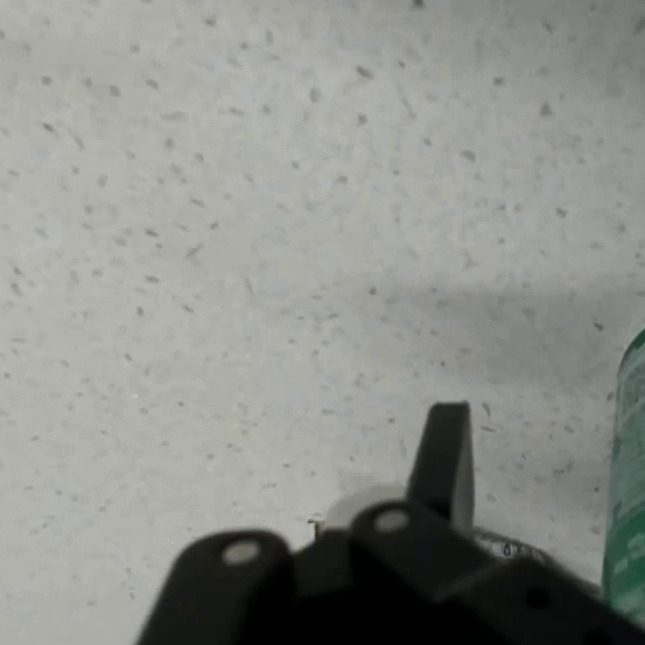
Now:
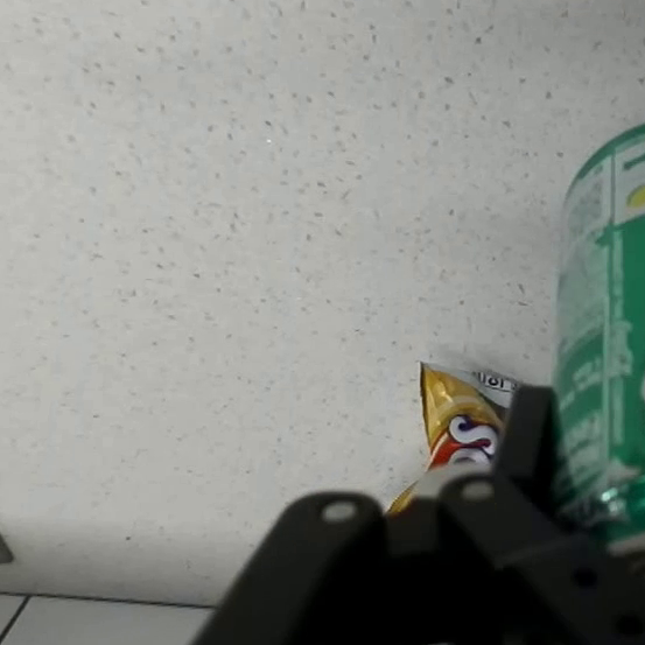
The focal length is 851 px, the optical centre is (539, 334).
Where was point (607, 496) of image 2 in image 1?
moved
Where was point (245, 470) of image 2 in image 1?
[86, 601]
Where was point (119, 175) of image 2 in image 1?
out of view
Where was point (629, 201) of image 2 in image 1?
moved
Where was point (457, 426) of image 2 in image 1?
hidden
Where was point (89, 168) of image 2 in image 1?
out of view
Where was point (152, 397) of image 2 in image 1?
out of view
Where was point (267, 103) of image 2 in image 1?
[40, 91]
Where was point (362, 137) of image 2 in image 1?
[212, 160]
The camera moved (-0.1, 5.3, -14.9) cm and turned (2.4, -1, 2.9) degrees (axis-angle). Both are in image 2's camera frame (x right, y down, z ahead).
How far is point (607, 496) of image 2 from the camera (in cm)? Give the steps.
Same point in image 1: it moved, so can't triangulate
Depth by eye ≈ 12.8 cm
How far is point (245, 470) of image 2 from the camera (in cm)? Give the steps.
Same point in image 1: (86, 601)
Lens distortion: small
Corrected for the turn = (86, 601) rotated by (-2.4, 1, -2.9) degrees = (113, 661)
Disparity in y = 661 - 470 = 191 px
Pixels from centre = 661 - 334 = 327 px
Depth = (focal length · move down - pixels from centre · move ahead) / disparity = (851 · 5.3 - 327 · (-14.9)) / 191 = (4510.3 - (-4872.3)) / 191 = 9382.6 / 191 = 49.1 cm
